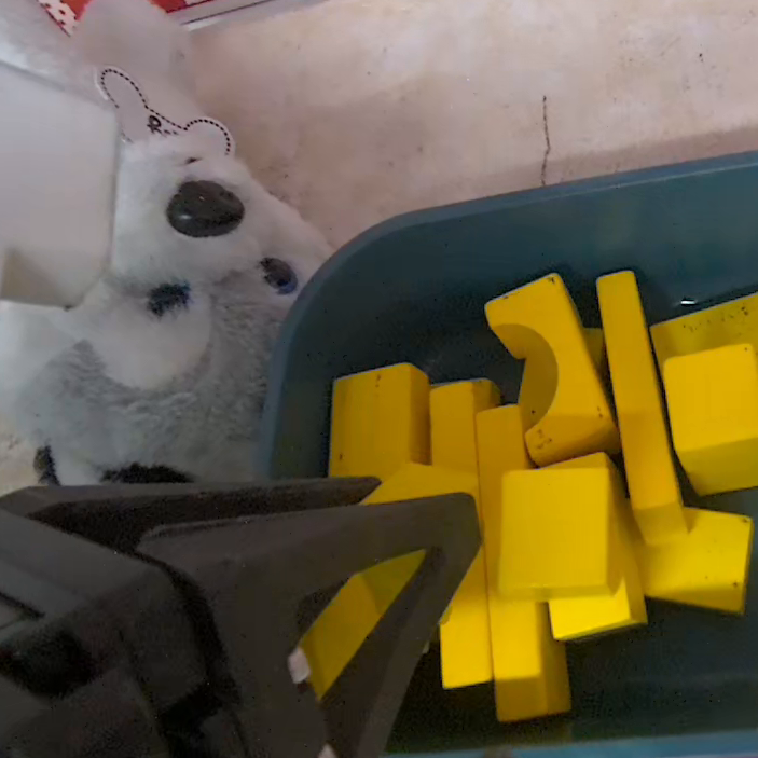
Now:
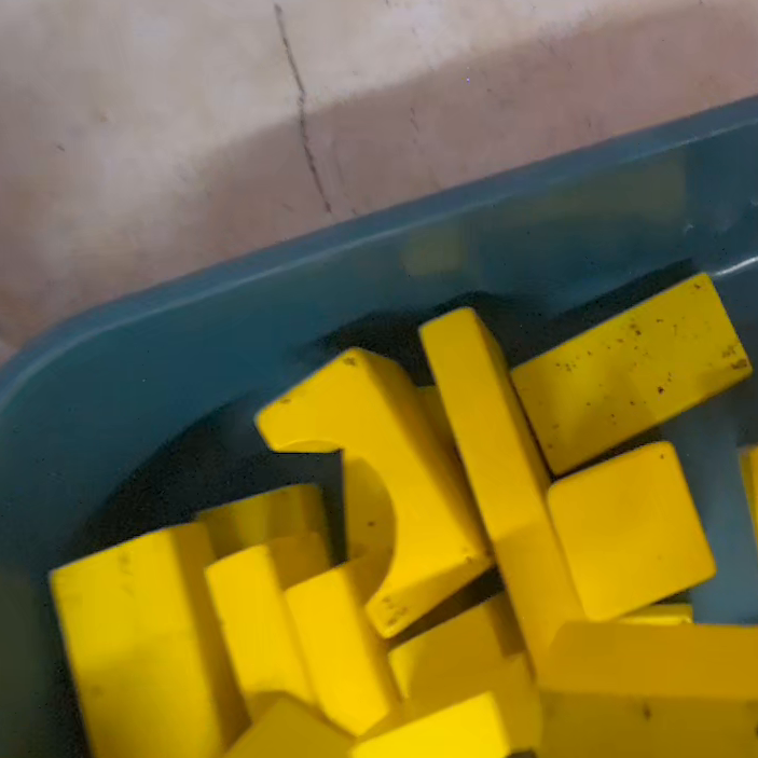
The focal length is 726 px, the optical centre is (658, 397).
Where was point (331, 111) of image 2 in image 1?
[564, 161]
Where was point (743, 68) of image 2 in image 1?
out of view
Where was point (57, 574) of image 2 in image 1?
[339, 380]
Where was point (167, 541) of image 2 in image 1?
[408, 369]
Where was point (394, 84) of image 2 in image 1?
[607, 149]
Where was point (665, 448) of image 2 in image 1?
[749, 345]
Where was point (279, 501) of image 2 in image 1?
[475, 386]
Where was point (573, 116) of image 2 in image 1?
hidden
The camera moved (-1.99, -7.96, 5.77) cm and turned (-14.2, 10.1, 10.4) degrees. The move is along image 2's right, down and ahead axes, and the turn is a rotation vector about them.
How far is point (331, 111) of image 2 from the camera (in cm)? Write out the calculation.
Same point in image 1: (564, 161)
Lens distortion: small, but non-square pixels can throw off triangulation
Estimated depth ≈ 22.5 cm
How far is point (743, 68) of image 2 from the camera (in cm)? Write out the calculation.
Same point in image 1: out of view, so can't triangulate
Estimated depth ≈ 22.3 cm
